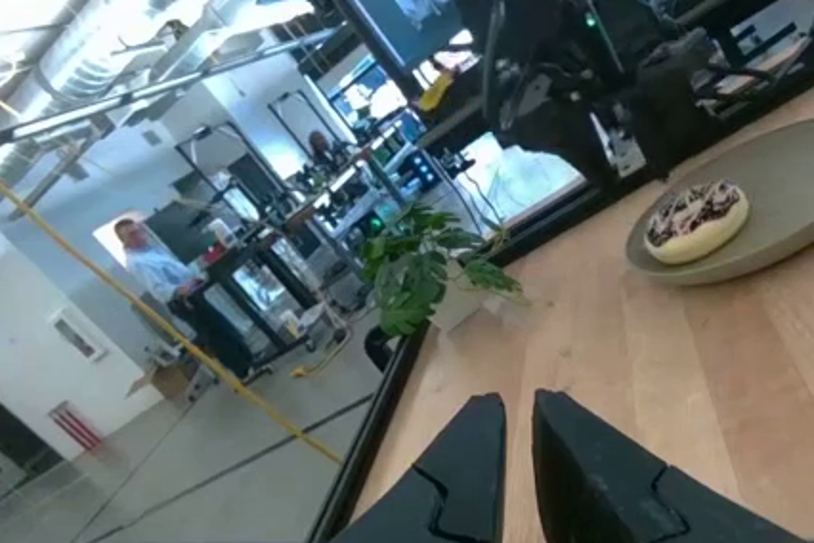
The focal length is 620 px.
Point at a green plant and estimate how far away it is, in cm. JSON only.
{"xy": [421, 241], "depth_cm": 64.9}
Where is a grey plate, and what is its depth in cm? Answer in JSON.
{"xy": [803, 167], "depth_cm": 45.9}
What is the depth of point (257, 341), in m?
3.863
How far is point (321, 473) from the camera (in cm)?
237.5
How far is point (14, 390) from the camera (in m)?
4.190
